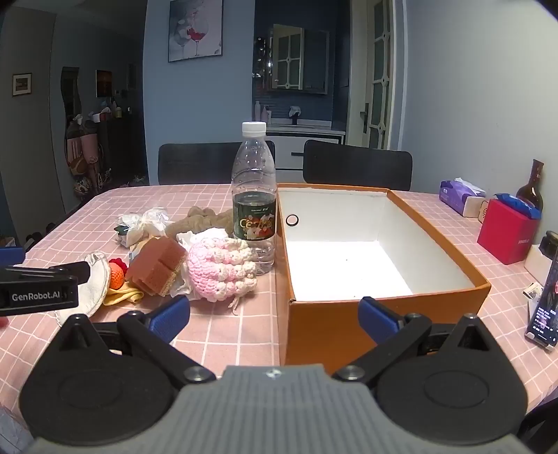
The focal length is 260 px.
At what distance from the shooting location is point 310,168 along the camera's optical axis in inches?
34.36

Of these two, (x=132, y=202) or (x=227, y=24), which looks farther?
(x=227, y=24)

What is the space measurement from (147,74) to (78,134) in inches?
53.17

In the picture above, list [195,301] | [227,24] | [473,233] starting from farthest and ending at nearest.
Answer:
[227,24], [473,233], [195,301]

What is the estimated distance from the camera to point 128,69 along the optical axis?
9.478ft

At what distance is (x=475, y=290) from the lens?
188 millimetres

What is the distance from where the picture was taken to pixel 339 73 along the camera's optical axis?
197.4 centimetres

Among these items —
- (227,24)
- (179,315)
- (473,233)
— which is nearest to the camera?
(179,315)

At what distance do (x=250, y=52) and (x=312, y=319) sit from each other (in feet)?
6.641

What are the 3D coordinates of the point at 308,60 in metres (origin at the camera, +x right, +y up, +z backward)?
(0.320, 1.687, -2.059)

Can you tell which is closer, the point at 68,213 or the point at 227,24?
the point at 227,24

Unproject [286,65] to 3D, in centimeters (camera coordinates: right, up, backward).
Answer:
(11.0, 161.7, -207.9)

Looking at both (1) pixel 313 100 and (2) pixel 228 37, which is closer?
(2) pixel 228 37

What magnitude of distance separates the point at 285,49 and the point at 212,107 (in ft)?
3.207

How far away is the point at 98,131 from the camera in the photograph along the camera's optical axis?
233.6 cm

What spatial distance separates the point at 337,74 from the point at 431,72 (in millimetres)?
1503

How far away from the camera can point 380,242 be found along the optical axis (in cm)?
46.5

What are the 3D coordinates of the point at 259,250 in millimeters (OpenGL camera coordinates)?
(-22, -19, -373)

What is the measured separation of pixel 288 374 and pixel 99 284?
0.329 metres

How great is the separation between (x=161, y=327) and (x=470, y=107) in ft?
3.296

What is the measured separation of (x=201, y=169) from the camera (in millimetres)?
814

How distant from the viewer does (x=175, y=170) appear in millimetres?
811

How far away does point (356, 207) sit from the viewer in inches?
17.73
